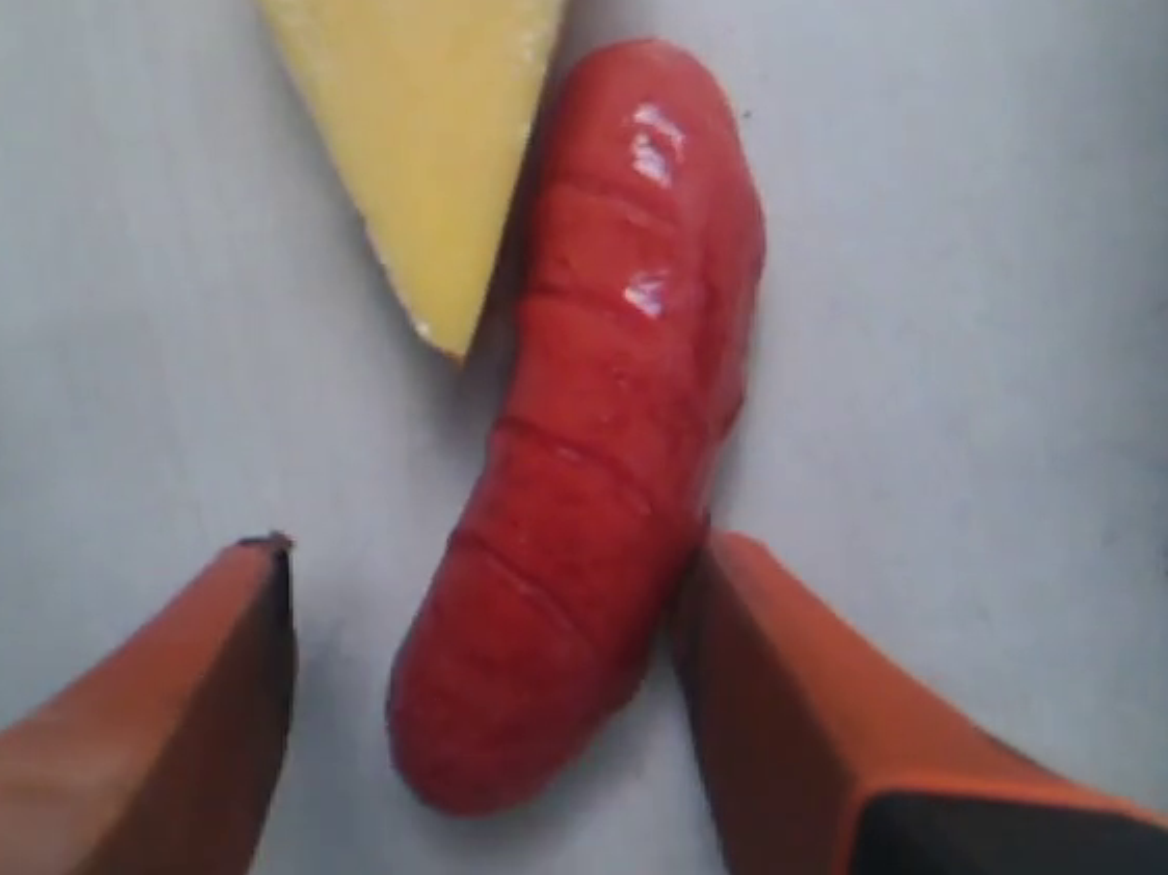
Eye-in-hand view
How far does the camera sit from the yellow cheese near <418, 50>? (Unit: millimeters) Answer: Measured from the camera, the yellow cheese near <418, 50> is 101 millimeters away.
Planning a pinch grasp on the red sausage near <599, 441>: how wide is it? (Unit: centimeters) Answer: To fit around the red sausage near <599, 441>, the fingers should spread 2.5 centimeters.
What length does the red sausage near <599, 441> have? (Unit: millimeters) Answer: The maximum extent of the red sausage near <599, 441> is roughly 89 millimeters.
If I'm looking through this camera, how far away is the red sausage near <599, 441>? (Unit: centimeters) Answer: The range from the camera to the red sausage near <599, 441> is 10.9 centimeters.
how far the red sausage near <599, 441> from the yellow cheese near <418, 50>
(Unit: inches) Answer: Between the red sausage near <599, 441> and the yellow cheese near <418, 50>, the distance is 1.7 inches.
